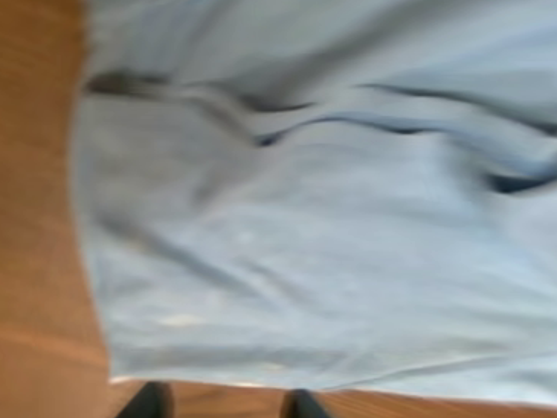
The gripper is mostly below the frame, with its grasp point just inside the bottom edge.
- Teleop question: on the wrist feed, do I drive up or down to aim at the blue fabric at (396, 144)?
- Up in the wrist-cam view.
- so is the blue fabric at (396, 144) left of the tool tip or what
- no
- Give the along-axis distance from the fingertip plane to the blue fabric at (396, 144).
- About 94 millimeters, forward only.
